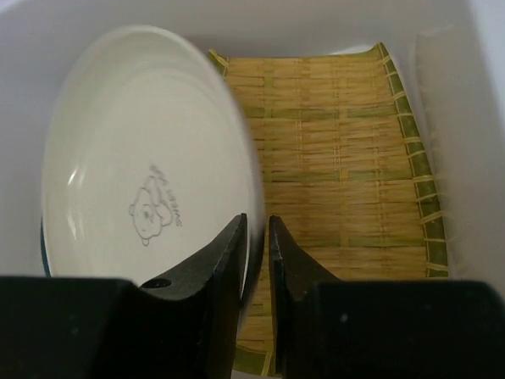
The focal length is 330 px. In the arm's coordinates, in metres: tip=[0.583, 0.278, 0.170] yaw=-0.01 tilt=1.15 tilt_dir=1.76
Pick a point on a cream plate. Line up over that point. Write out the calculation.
Cream plate: pixel (151, 167)
Going straight down, the gripper lands at: (312, 237)
Error right in the picture ~ -0.068 m
Error up in the picture ~ 0.034 m
Picture right, in the arm's axes = (cos(yaw), sin(yaw)) = (cos(-0.01), sin(-0.01)) = (1.000, -0.010)
Picture up, in the arm's axes = (-sin(yaw), cos(yaw)) = (0.010, 1.000)
Move = error right * picture right + error up * picture up = -0.068 * (1.000, -0.010) + 0.034 * (0.010, 1.000) = (-0.068, 0.035) m
Goal = tip + move = (0.583, 0.278) + (-0.068, 0.035) = (0.515, 0.313) m
Distance to move = sqrt((-0.068)**2 + 0.035**2) = 0.076 m
Lined up to begin with (within 0.02 m)? 0.076 >= 0.02, so no
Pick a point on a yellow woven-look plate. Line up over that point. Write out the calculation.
Yellow woven-look plate: pixel (349, 184)
Going straight down, the gripper lands at: (312, 237)
Error right in the picture ~ 0.026 m
Error up in the picture ~ 0.036 m
Picture right, in the arm's axes = (cos(yaw), sin(yaw)) = (cos(-0.01), sin(-0.01)) = (1.000, -0.010)
Picture up, in the arm's axes = (-sin(yaw), cos(yaw)) = (0.010, 1.000)
Move = error right * picture right + error up * picture up = 0.026 * (1.000, -0.010) + 0.036 * (0.010, 1.000) = (0.026, 0.036) m
Goal = tip + move = (0.583, 0.278) + (0.026, 0.036) = (0.609, 0.314) m
Distance to move = sqrt(0.026**2 + 0.036**2) = 0.044 m
Lined up to begin with (within 0.02 m)? 0.044 >= 0.02, so no
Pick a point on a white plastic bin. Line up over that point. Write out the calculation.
White plastic bin: pixel (451, 31)
Going straight down, the gripper lands at: (312, 237)
Error right in the picture ~ 0.083 m
Error up in the picture ~ 0.067 m
Picture right, in the arm's axes = (cos(yaw), sin(yaw)) = (cos(-0.01), sin(-0.01)) = (1.000, -0.010)
Picture up, in the arm's axes = (-sin(yaw), cos(yaw)) = (0.010, 1.000)
Move = error right * picture right + error up * picture up = 0.083 * (1.000, -0.010) + 0.067 * (0.010, 1.000) = (0.084, 0.066) m
Goal = tip + move = (0.583, 0.278) + (0.084, 0.066) = (0.667, 0.344) m
Distance to move = sqrt(0.084**2 + 0.066**2) = 0.107 m
Lined up to begin with (within 0.02 m)? 0.107 >= 0.02, so no
